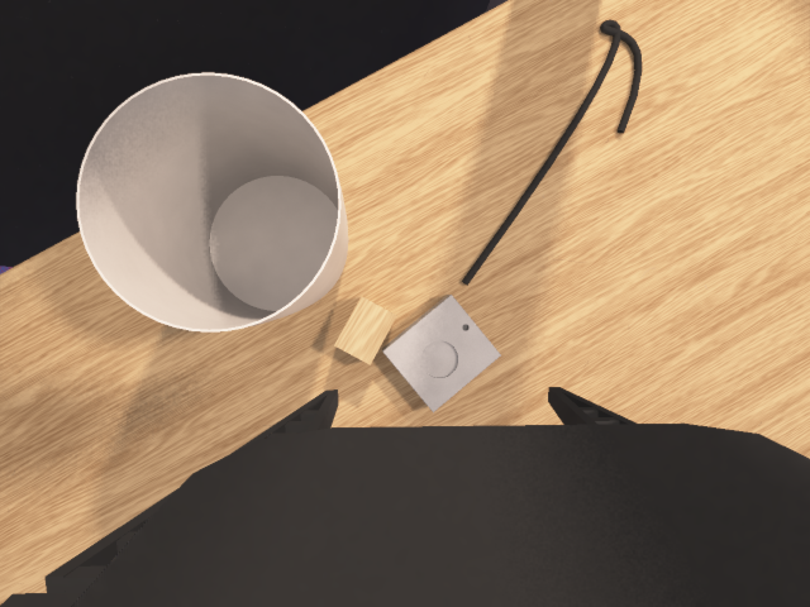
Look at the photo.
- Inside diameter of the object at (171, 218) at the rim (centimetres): 12.6
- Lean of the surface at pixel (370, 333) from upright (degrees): 90
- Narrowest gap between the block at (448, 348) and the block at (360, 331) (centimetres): 0.4
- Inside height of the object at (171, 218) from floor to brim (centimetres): 18.7
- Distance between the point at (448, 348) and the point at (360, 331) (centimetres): 7.6
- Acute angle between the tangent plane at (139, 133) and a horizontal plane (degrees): 89
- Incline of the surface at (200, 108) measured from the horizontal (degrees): 89
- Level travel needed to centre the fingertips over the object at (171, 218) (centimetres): 12.7
